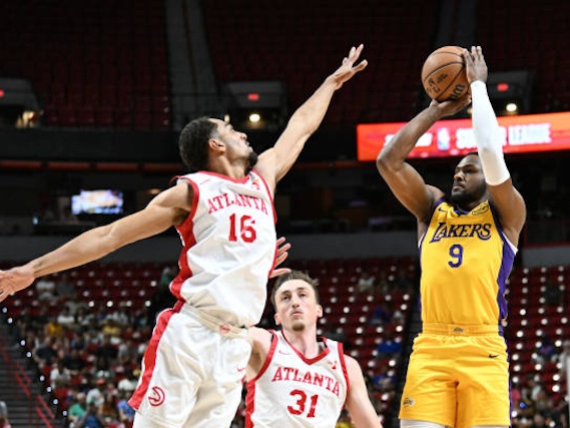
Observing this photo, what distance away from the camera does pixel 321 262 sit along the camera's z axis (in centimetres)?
2244

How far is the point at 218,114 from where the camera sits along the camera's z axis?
72.3 ft

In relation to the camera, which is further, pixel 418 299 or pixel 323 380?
pixel 418 299

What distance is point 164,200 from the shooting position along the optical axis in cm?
465

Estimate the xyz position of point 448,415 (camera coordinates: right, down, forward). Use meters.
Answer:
(0.86, 1.06, 5.50)

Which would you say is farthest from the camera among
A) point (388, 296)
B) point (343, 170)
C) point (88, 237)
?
point (343, 170)

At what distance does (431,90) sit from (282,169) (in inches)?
49.0

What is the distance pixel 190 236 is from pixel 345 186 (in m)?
20.5

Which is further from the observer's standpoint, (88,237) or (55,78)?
(55,78)

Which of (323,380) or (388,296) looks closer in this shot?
(323,380)

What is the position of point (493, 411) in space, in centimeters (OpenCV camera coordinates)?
(108, 103, 542)

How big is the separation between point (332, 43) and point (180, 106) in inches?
162

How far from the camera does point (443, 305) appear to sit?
5650 mm

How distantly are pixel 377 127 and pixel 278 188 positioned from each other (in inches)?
155

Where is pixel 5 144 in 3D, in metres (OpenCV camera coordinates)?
(-5.79, -1.43, 21.59)

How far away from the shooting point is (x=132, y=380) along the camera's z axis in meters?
16.1

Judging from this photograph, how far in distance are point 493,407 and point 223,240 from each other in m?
1.78

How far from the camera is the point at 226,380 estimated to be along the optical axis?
4.60 meters

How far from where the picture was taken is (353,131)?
72.2 feet

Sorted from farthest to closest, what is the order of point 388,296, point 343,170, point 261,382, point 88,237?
1. point 343,170
2. point 388,296
3. point 261,382
4. point 88,237

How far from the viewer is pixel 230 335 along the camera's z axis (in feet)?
15.4

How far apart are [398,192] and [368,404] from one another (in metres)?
1.27

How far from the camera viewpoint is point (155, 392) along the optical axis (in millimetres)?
4540
